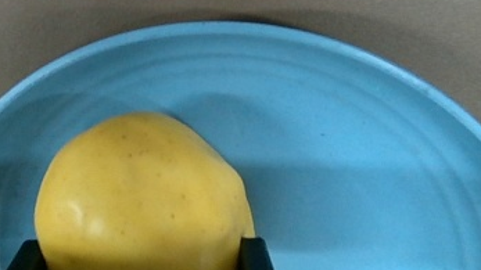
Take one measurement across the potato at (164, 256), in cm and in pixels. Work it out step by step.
Actual span ~ 5.2 cm
Endpoints: (43, 256), (239, 256)
Span in the image = 239 - 43 = 196 px
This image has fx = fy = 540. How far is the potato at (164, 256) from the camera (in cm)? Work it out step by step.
Distance = focal length * actual span / span in the image = 540 * 5.2 / 196 = 14.3 cm
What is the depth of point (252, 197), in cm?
17.6
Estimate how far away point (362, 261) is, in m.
0.176
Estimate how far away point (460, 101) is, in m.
0.163
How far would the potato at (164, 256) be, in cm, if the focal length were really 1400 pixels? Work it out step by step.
Distance = focal length * actual span / span in the image = 1400 * 5.2 / 196 = 37.1 cm
